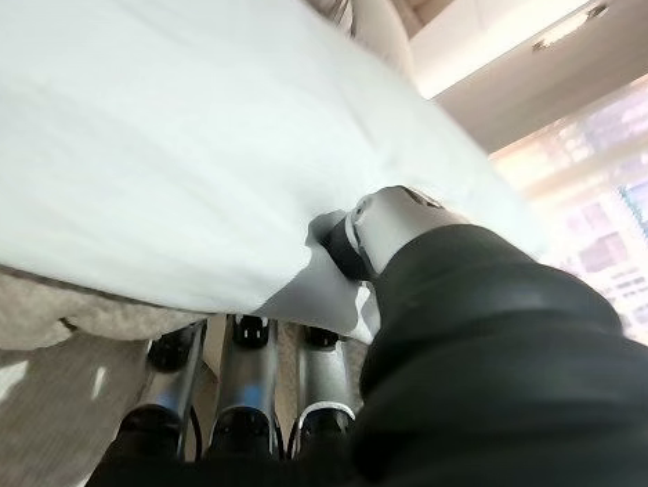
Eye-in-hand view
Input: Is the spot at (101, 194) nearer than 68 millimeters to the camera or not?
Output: no
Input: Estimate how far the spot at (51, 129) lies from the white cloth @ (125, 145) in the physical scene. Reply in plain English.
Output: Close to 15 millimeters.
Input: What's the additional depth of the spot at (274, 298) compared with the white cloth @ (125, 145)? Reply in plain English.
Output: 23 millimeters, approximately.
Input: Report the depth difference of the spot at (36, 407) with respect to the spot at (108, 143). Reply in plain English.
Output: Around 68 millimeters deeper.
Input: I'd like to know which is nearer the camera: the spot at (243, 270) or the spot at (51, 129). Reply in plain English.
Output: Should be the spot at (51, 129).
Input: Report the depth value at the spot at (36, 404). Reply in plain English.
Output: Maybe 161 millimeters.
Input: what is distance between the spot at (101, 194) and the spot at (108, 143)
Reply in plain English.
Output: I get 12 millimeters.
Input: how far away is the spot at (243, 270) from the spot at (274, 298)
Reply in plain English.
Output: 13 millimeters
